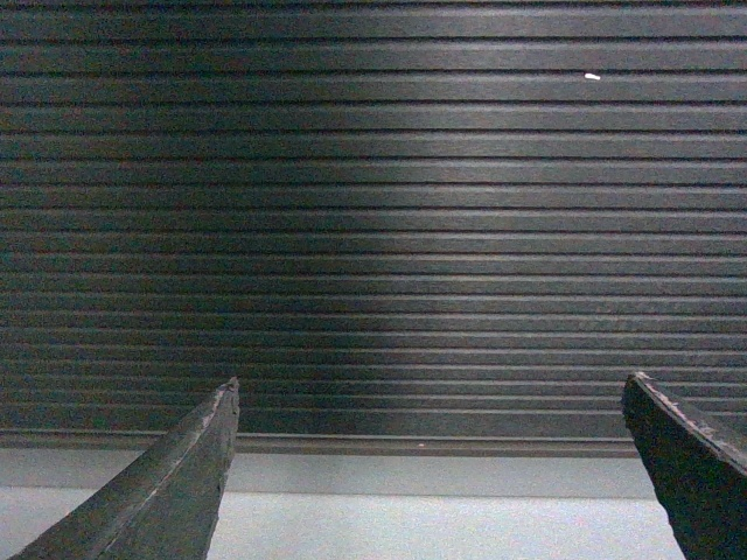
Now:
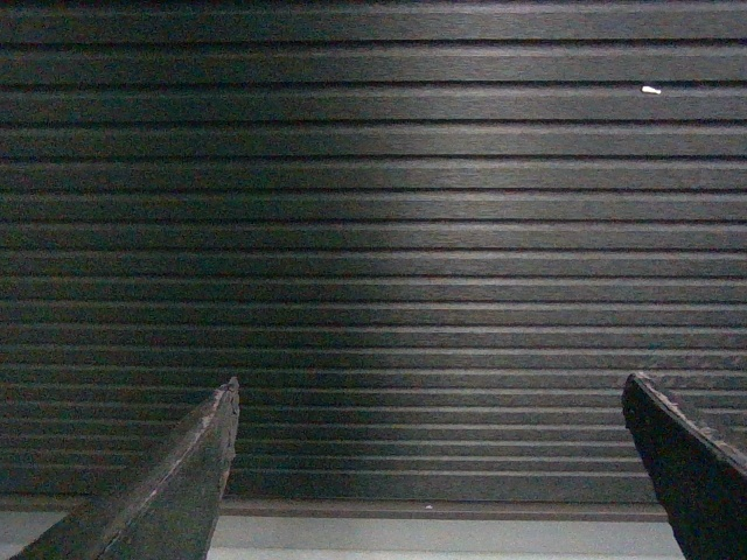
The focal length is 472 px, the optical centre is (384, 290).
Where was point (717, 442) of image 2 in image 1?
on the gripper
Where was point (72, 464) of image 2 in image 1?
[113, 409]
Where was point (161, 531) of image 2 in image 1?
on the gripper
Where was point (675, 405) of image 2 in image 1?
on the gripper
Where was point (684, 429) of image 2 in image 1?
on the gripper
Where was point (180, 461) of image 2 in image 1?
on the gripper
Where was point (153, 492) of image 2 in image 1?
on the gripper
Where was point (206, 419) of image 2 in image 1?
on the gripper
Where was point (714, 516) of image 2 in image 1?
on the gripper
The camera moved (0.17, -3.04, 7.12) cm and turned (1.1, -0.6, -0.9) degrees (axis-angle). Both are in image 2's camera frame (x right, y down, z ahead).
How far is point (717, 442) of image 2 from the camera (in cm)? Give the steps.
In image 1: it moves with the camera, so can't triangulate
Depth by eye: about 7.7 cm
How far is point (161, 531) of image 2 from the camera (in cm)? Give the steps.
In image 1: it moves with the camera, so can't triangulate
Depth by eye: about 7.0 cm
